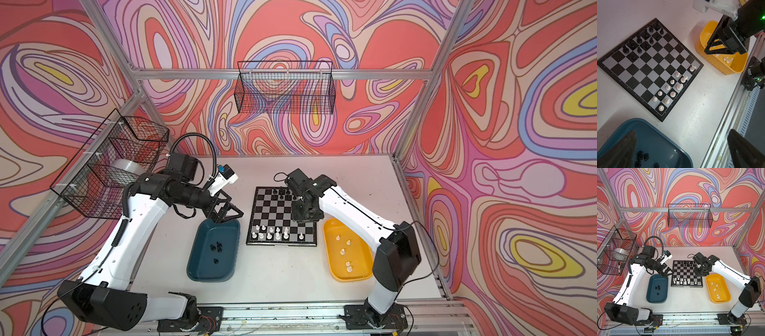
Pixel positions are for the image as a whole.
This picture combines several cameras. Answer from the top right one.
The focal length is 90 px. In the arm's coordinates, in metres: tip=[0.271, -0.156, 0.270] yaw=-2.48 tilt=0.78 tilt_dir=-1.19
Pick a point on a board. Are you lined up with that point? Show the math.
Board: at (648, 68)
Going straight down, the gripper lands at: (660, 118)
Error right in the image ≈ -0.054 m
Error up in the image ≈ 0.165 m
Image right, in the arm's axes = (cos(yaw), sin(yaw)) = (cos(-2.48), sin(-2.48)) = (-0.789, -0.614)
Image up, in the arm's axes = (-sin(yaw), cos(yaw)) = (0.614, -0.789)
Move = error right × image right + error up × image up = -0.054 × (-0.789, -0.614) + 0.165 × (0.614, -0.789) = (0.144, -0.097) m
Goal = tip + move = (0.271, -0.156) + (0.144, -0.097) = (0.415, -0.253) m
Distance to move = √(0.144² + (-0.097)²) = 0.174 m
Lined up (within 0.02 m)? 0.174 ≥ 0.02, so no
